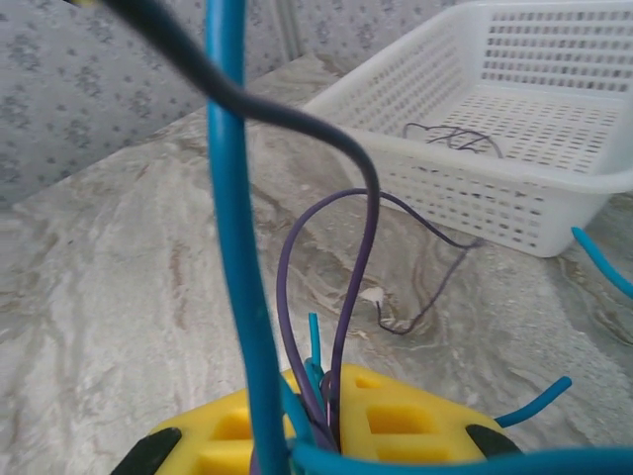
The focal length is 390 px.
Input: distance camera the surface at (280, 242)
Output: 38.4cm from the camera.
Input: depth from camera for the surface at (135, 74)
Output: Estimated at 66.2cm.
Input: delta depth the surface at (121, 271) vs the surface at (103, 387)?
Output: by 10.0cm
